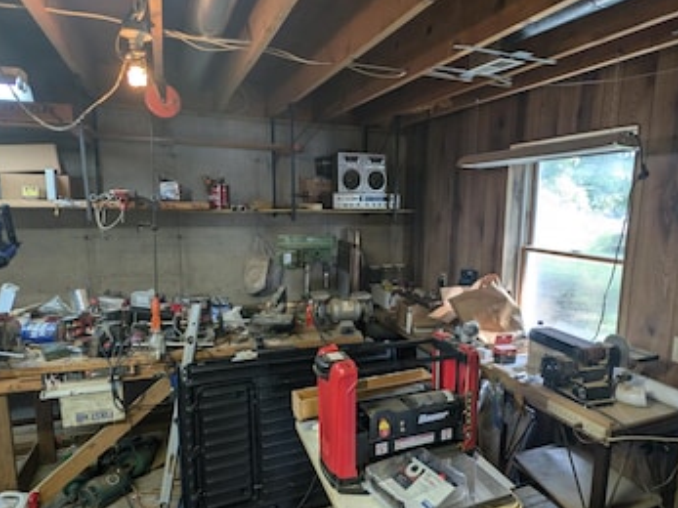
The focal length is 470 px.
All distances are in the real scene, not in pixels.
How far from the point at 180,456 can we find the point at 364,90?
2223 mm

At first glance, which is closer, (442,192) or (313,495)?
(313,495)

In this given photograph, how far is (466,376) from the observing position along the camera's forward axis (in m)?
1.63

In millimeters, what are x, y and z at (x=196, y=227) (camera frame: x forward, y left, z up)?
(3782, 1074, 191)

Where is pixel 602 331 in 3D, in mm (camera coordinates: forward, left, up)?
(2348, -1417, -414)

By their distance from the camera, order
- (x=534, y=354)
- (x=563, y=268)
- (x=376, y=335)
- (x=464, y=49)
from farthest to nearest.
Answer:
1. (x=376, y=335)
2. (x=563, y=268)
3. (x=534, y=354)
4. (x=464, y=49)

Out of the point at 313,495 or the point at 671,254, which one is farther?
the point at 313,495

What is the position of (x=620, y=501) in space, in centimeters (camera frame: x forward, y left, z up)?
(189, -125, -109)

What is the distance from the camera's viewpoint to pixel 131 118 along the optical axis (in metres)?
3.63

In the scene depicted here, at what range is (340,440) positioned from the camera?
137 cm

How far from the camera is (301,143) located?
13.1ft

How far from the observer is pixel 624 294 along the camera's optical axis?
7.14 ft

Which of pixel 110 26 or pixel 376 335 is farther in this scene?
pixel 376 335

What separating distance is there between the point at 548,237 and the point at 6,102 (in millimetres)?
3330

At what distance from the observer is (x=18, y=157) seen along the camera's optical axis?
309 cm

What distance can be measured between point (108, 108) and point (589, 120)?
125 inches

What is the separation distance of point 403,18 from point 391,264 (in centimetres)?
275

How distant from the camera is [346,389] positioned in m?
1.35

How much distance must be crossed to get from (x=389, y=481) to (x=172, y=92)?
2.17 metres

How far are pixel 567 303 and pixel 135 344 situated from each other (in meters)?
2.48

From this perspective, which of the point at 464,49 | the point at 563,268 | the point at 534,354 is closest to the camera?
the point at 464,49

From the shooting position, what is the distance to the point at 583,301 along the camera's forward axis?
2.50 meters

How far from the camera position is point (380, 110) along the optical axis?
142 inches
